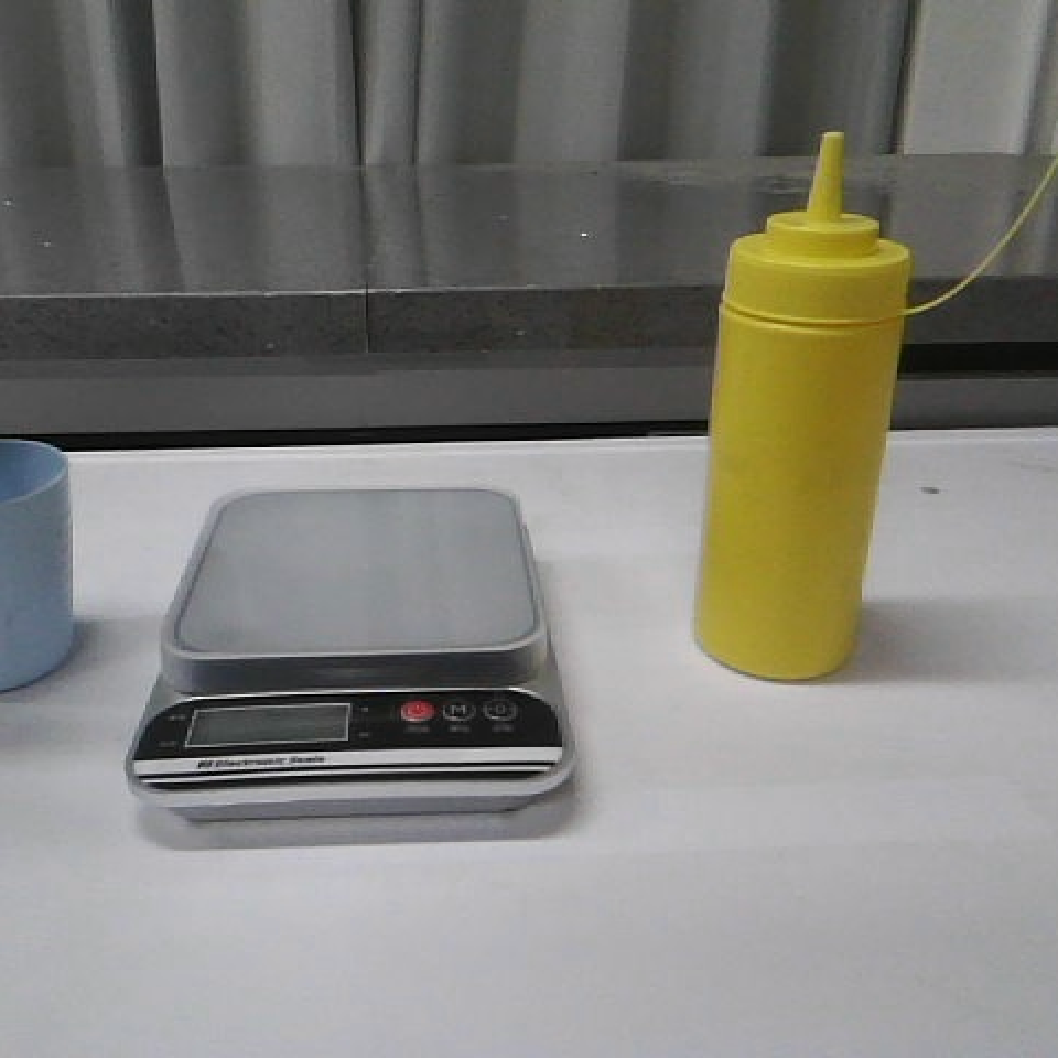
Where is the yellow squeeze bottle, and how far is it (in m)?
(816, 305), 0.369 m
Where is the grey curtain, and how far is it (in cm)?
(29, 82), 120.2 cm
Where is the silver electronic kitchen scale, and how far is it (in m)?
(325, 642), 0.393 m
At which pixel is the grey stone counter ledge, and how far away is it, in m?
(1003, 254), 1.220 m
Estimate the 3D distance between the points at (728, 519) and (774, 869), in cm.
13.3
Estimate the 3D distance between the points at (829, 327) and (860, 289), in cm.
1.6
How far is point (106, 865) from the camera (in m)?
0.340
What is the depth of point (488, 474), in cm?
63.2
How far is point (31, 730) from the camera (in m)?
0.407
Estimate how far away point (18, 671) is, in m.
0.422
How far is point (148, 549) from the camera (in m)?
0.544
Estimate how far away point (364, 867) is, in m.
0.337
